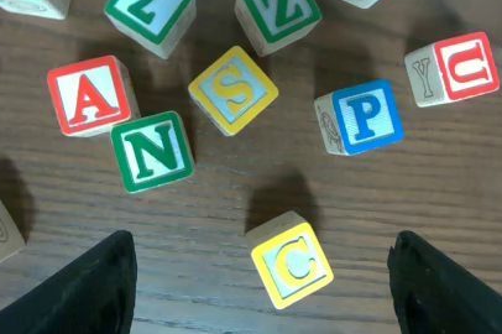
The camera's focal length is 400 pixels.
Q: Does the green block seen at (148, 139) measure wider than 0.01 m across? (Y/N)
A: Y
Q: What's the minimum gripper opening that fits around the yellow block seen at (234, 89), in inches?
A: About 1.2 in
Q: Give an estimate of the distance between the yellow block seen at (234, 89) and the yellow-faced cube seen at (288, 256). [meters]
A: About 0.078 m
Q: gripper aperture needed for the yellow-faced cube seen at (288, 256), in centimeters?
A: About 2.9 cm
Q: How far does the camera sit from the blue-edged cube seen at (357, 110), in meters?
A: About 0.188 m
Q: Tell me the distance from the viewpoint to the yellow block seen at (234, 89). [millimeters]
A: About 180 mm
